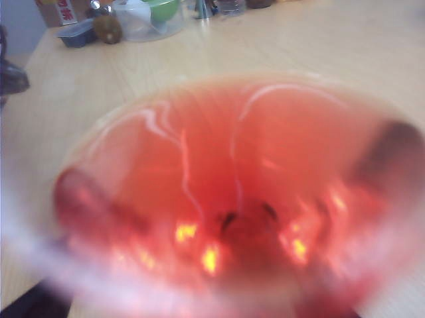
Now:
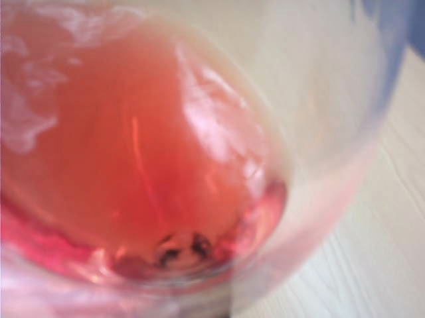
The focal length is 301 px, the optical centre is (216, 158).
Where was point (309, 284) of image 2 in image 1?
out of view
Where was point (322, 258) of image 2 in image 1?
out of view
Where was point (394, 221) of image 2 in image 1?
out of view
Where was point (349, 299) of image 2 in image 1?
out of view
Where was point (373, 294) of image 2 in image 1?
out of view
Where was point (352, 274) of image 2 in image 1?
out of view
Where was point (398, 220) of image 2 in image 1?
out of view
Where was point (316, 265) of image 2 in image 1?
out of view
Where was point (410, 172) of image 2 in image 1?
out of view
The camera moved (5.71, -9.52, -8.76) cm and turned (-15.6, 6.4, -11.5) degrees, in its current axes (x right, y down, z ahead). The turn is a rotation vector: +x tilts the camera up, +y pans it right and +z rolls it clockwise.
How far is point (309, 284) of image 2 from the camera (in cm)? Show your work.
Match in image 1: out of view, so can't triangulate
Depth ~ 29.4 cm
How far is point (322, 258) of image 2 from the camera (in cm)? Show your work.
Match in image 1: out of view, so can't triangulate
Depth ~ 31.2 cm
